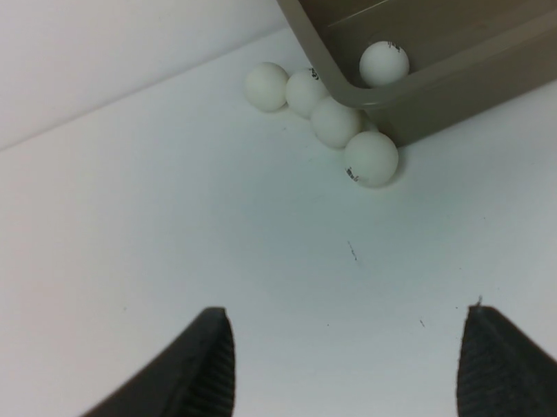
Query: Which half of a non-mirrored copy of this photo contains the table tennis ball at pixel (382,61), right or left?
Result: Right
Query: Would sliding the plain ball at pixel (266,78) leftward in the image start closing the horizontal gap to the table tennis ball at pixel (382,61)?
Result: No
